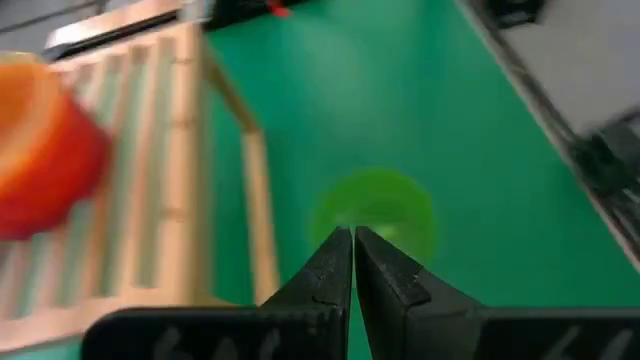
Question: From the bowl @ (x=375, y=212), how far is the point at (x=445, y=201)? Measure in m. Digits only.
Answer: 0.072

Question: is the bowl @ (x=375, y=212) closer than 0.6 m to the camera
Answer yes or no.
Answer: yes

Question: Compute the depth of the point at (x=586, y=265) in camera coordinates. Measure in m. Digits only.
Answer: 0.275

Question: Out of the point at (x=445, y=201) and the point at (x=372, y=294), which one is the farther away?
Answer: point at (x=445, y=201)

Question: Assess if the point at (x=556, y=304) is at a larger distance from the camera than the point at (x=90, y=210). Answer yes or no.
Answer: yes

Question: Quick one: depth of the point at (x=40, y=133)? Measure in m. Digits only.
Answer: 0.174

